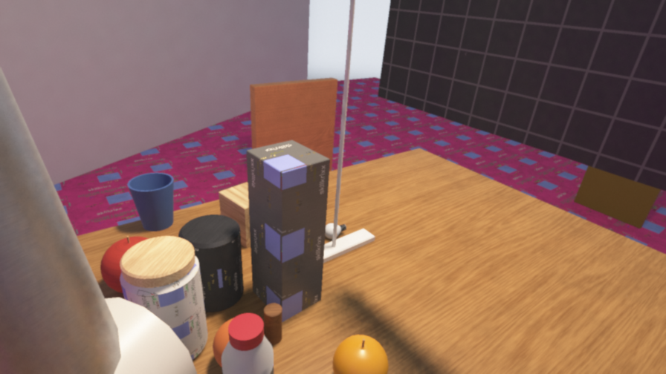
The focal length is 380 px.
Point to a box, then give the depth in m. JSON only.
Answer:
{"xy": [288, 224], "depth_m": 0.425}

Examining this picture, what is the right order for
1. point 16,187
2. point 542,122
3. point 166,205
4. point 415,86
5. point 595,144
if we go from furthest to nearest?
point 166,205 → point 415,86 → point 542,122 → point 595,144 → point 16,187

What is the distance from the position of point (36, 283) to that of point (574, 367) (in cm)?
54.0

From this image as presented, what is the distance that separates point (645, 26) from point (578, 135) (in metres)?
0.080

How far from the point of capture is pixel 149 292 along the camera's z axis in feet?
1.193

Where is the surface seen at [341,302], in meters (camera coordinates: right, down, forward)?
(0.012, 0.161, 0.526)

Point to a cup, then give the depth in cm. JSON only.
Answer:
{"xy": [153, 201], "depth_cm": 61.4}

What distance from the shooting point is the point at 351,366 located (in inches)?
15.04

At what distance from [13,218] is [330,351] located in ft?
1.176

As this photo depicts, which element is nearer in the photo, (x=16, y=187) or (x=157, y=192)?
(x=16, y=187)

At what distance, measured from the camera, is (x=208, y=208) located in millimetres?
723

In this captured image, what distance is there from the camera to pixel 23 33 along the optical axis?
214.3cm

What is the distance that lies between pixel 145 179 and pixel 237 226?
273mm

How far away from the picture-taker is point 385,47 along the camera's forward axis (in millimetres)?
422

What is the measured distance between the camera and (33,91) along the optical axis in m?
2.262

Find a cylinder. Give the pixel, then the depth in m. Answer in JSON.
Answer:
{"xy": [273, 323], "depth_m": 0.439}

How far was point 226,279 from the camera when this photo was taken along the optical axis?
1.561 ft

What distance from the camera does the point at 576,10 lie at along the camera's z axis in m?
0.274

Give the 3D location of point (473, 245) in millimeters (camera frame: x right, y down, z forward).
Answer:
(249, 104, 668)

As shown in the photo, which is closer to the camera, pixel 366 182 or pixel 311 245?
pixel 311 245

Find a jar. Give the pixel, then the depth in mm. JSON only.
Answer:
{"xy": [168, 286], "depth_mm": 370}
